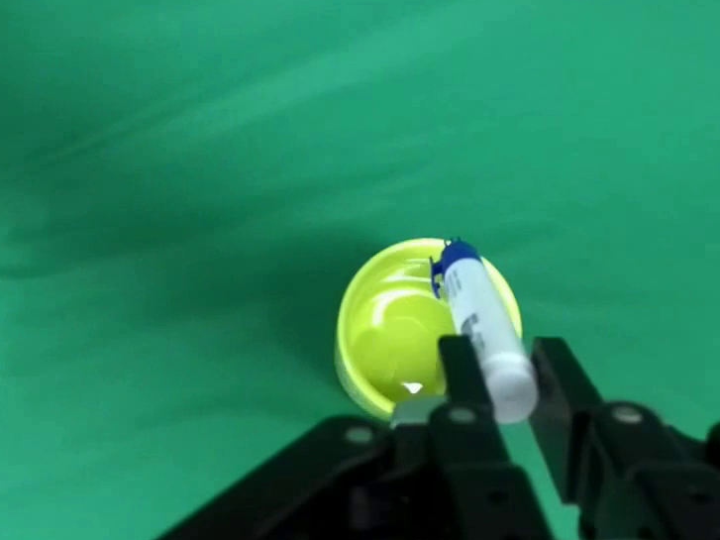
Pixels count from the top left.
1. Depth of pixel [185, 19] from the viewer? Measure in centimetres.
46.6
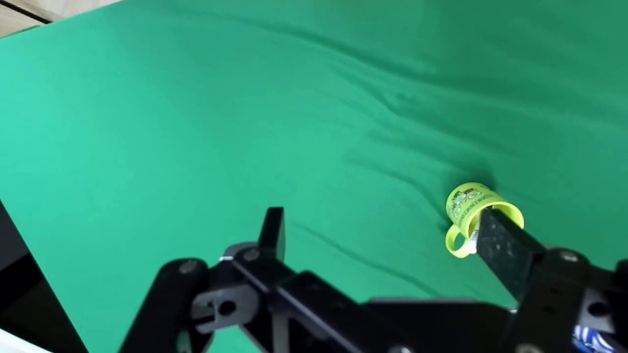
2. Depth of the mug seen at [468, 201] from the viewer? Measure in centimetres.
57.2
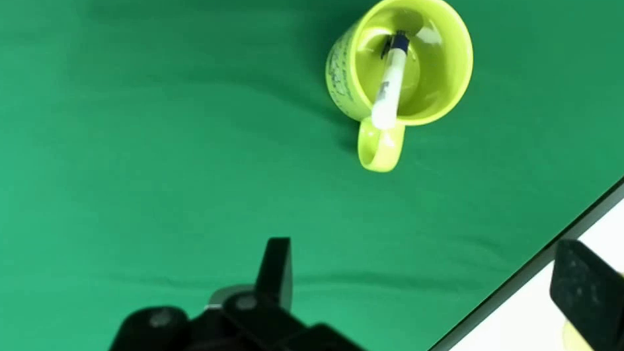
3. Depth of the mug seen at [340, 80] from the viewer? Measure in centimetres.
35.4
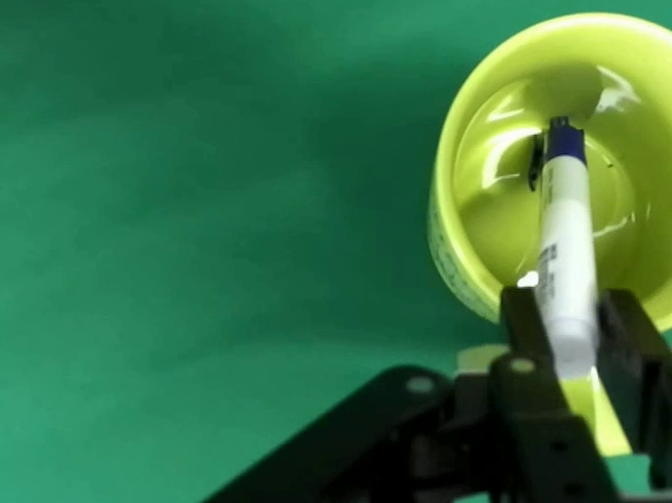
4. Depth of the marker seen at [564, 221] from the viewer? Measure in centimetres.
18.9
